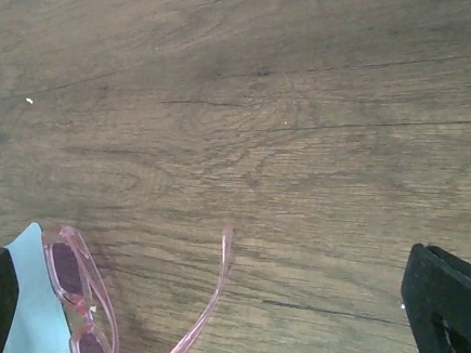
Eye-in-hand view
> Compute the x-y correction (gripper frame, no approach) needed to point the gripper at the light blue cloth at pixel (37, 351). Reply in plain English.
Shift 14.7 cm left and 26.4 cm down.
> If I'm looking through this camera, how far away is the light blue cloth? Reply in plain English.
Roughly 36.3 cm.
